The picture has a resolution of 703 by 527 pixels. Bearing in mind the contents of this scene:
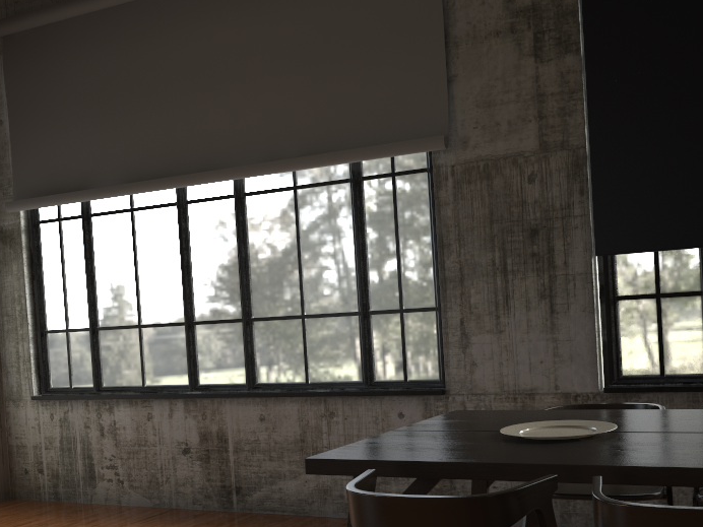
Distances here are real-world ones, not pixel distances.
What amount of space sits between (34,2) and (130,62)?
4.49 ft

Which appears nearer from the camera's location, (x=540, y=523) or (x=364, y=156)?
(x=540, y=523)

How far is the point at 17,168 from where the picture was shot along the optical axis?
8718 millimetres

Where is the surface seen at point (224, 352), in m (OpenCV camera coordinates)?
(-1.08, 0.76, 7.67)

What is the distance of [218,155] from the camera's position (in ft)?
24.7

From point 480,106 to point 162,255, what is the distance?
10.5 feet

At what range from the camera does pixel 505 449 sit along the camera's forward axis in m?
3.66

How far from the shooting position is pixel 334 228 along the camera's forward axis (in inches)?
281

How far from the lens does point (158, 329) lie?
316 inches

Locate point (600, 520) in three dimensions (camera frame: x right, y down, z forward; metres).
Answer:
(0.77, 0.79, 2.70)

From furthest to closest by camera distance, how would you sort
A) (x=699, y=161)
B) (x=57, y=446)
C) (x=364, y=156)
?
1. (x=57, y=446)
2. (x=364, y=156)
3. (x=699, y=161)

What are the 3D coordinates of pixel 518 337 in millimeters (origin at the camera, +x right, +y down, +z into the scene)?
(1176, 520, 6264)

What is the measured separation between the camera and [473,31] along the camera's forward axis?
6.48m

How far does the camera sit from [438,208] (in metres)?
6.59

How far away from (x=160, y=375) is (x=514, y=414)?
163 inches

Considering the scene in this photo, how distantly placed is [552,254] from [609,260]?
39 centimetres

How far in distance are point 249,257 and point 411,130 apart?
1.82 m

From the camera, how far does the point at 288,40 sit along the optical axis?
7.22m

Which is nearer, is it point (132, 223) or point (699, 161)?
point (699, 161)

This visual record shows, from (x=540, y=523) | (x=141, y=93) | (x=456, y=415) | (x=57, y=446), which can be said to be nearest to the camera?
(x=540, y=523)

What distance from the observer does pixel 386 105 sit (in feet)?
22.2

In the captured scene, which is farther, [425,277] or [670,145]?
[425,277]

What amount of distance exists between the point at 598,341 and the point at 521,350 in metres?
0.54
